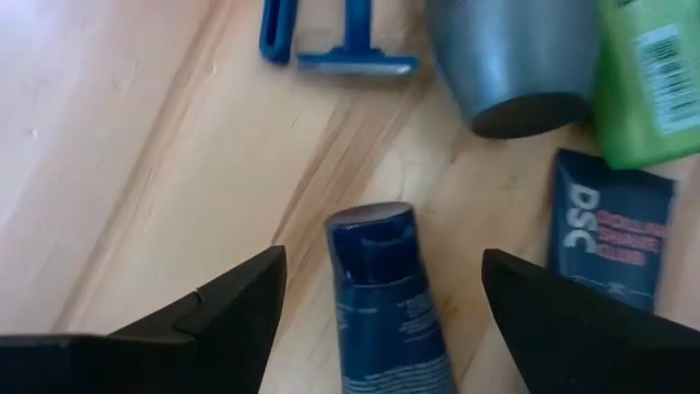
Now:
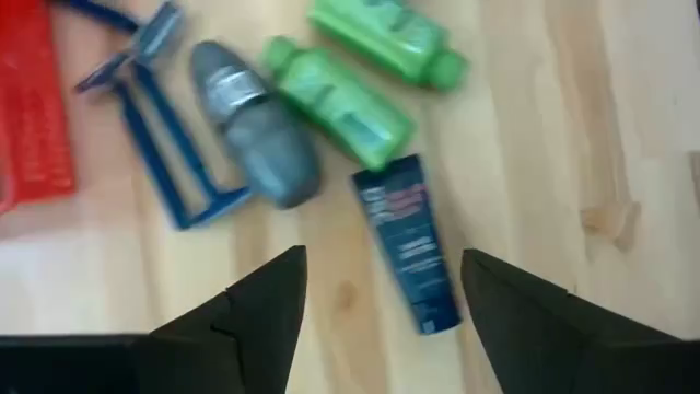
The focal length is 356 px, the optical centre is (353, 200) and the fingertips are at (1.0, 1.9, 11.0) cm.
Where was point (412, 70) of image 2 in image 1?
out of view
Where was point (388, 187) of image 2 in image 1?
[608, 200]
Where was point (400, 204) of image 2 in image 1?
[619, 237]
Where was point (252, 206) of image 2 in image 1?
[397, 91]
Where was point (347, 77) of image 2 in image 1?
out of view
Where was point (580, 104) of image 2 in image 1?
out of view
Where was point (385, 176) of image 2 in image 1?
[610, 181]
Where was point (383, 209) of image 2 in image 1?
[589, 228]
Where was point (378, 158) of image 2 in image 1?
[650, 149]
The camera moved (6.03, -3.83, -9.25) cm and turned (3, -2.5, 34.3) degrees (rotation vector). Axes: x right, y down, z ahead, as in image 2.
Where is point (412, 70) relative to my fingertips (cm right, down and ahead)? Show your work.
In image 1: out of view, so can't triangulate
Depth: about 20.6 cm
Right of the camera = (x - centre x) * depth / focal length = (412 - 353) * 20.6 / 356 = 3.4 cm
Down from the camera = (y - centre y) * depth / focal length = (70 - 200) * 20.6 / 356 = -7.5 cm
Offset = (right, down, depth) - fingertips = (3.4, -7.5, 20.6) - (1.0, 1.9, 11.0) = (2.4, -9.4, 9.6) cm
Between the fingers? no
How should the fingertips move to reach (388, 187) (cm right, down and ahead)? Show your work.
In image 1: (608, 200)
Lens distortion: small
Without the rotation = (608, 200) rotated by (-3, 2.5, -34.3) degrees = (588, 66)
Shift in x = 588 - 388 = 200 px
Pixels from centre = 588 - 353 = 235 px
Depth = (focal length * move right - pixels from centre * move ahead) / shift = (356 * 6.03 - 235 * (-9.25)) / 200 = (2146.68 - (-2173.75)) / 200 = 4320.43 / 200 = 21.6 cm
Right of the camera = (x - centre x) * depth / focal length = (388 - 353) * 21.6 / 356 = 2.1 cm
Down from the camera = (y - centre y) * depth / focal length = (187 - 200) * 21.6 / 356 = -0.8 cm
Offset = (right, down, depth) - fingertips = (2.1, -0.8, 21.6) - (1.0, 1.9, 11.0) = (1.1, -2.7, 10.6) cm
Between the fingers? no
